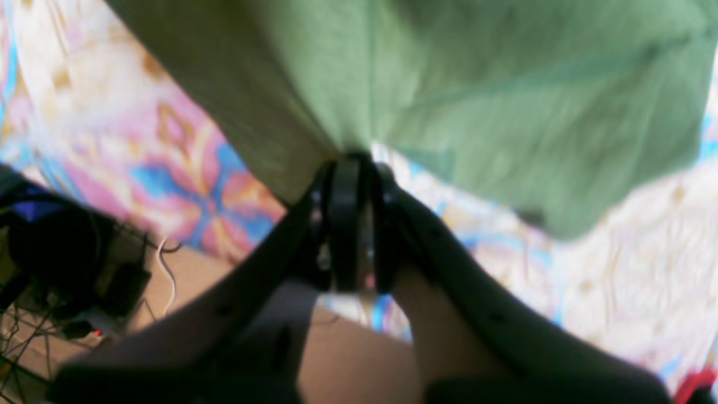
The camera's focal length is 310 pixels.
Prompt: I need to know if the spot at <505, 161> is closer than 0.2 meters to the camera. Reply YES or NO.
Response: YES

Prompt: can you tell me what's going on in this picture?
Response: a black gripper is at a green cloth lying over a colourful flower-patterned surface, with some dark gear and cables on the brown floor at the lower left.

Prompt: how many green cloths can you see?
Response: there's one green cloth.

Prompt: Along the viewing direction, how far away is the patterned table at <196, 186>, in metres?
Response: 0.111 meters

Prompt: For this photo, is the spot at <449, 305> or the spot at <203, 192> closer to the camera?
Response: the spot at <449, 305>

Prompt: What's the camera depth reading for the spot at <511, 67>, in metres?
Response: 0.101 meters

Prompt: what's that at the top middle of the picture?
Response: it's a piece of green cloth with folds in it.

